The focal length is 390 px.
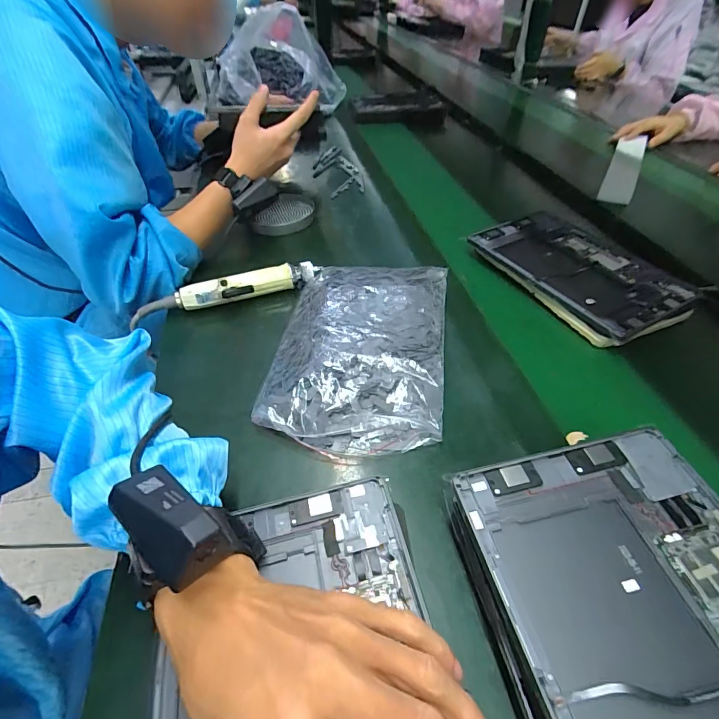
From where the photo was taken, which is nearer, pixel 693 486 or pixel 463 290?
pixel 693 486

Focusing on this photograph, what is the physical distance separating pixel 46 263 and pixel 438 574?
2.263 feet

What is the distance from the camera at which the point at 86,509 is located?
0.755ft

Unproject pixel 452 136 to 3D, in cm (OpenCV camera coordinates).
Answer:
(24.8, -59.8, 105.7)

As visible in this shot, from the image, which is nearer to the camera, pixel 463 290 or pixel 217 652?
pixel 217 652

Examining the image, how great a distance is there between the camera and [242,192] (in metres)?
0.562

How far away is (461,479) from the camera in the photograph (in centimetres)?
28.4

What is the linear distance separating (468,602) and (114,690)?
0.858 feet

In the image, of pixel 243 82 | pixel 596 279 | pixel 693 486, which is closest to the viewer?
pixel 693 486

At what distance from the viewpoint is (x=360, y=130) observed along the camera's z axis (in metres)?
1.082

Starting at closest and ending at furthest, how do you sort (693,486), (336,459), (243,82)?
(693,486)
(336,459)
(243,82)

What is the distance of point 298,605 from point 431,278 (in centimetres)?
40.3

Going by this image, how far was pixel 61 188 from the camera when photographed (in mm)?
447

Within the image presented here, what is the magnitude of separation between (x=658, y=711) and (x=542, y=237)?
55.2 centimetres

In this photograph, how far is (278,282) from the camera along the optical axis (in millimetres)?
526

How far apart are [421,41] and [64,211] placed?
96.03 inches

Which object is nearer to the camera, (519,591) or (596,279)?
(519,591)

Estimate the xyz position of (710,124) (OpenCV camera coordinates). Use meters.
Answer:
(0.879, -0.589, 0.990)

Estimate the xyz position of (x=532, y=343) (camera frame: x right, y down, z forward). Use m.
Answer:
(0.217, -0.020, 0.495)

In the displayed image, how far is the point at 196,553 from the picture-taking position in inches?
7.56

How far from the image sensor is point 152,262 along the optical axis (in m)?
0.525

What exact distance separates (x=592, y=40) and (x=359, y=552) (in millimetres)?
2652

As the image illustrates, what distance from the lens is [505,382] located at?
16.35 inches
